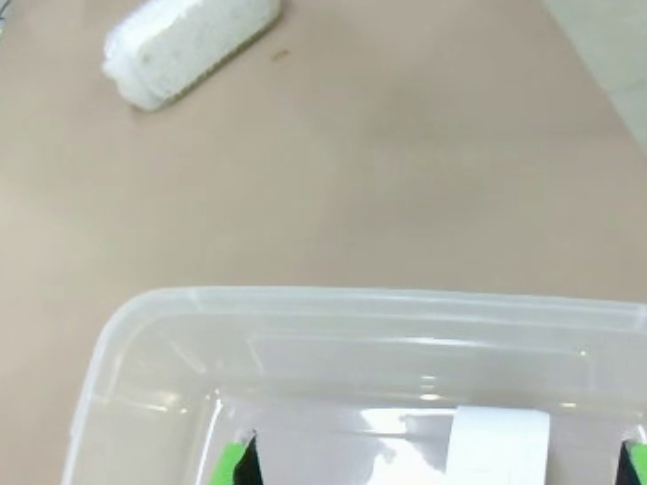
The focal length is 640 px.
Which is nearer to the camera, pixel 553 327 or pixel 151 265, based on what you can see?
pixel 553 327

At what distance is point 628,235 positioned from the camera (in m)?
0.398

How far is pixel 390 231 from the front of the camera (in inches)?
17.53

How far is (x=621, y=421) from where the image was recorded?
0.341 m

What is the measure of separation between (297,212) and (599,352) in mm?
246

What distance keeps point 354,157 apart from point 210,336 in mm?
194

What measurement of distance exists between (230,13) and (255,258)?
234mm

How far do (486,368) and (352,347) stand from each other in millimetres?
73

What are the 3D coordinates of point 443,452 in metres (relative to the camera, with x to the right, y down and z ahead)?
(0.069, 0.123, 0.362)

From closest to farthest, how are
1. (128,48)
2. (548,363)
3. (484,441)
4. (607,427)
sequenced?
(484,441) → (548,363) → (607,427) → (128,48)

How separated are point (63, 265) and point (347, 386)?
0.886ft

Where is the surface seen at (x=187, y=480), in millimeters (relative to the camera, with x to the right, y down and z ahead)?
(-90, 151, 391)

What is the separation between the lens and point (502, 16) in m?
0.532

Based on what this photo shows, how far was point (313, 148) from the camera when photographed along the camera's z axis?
501 millimetres

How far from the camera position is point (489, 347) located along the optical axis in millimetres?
317

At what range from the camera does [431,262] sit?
0.425 m

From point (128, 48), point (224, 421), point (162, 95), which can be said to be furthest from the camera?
point (162, 95)

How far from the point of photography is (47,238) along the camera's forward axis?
52.9 centimetres

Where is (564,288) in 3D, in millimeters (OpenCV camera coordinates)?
(153, 29, 391)

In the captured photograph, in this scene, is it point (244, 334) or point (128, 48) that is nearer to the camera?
point (244, 334)

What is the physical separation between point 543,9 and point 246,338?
390 mm

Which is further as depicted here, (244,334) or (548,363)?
(244,334)

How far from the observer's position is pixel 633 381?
0.314m
